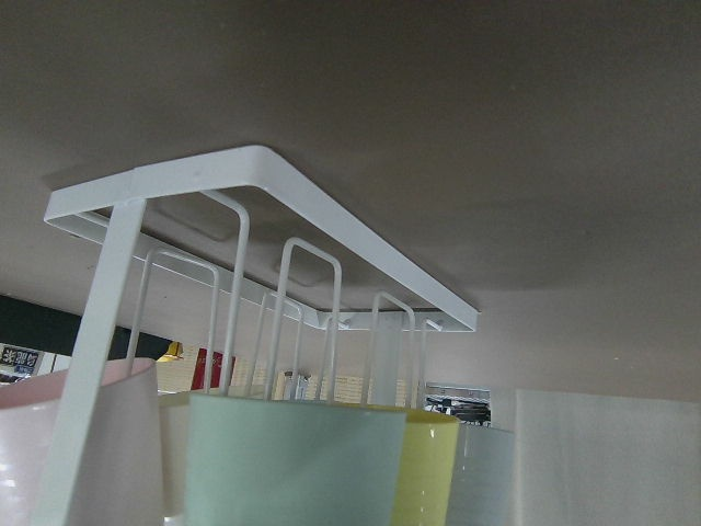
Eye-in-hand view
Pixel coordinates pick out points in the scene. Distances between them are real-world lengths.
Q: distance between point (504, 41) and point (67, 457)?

18.0 cm

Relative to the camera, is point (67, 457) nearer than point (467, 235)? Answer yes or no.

yes

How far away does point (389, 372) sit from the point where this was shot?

36.4 cm

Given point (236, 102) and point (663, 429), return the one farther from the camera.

point (663, 429)

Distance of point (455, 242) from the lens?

23.0 cm

